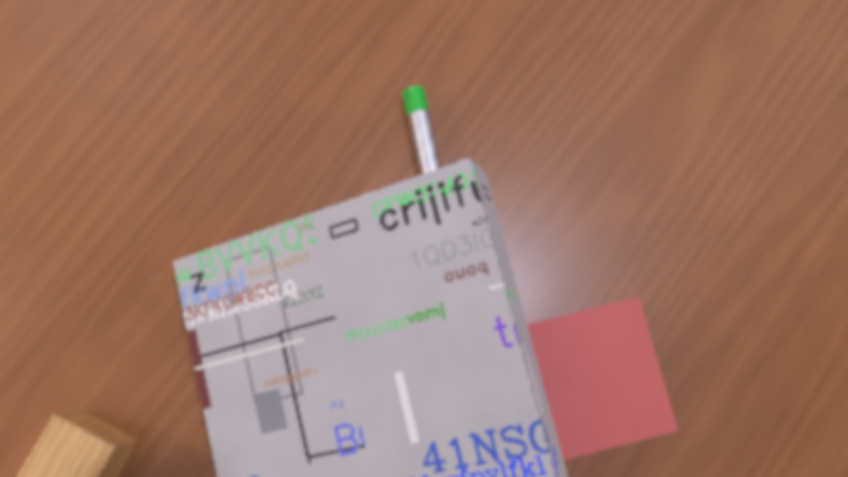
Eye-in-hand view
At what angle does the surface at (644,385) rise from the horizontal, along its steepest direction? 0°
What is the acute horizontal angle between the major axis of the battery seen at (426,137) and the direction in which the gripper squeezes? 80°
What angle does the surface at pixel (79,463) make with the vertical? 90°
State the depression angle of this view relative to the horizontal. 76°
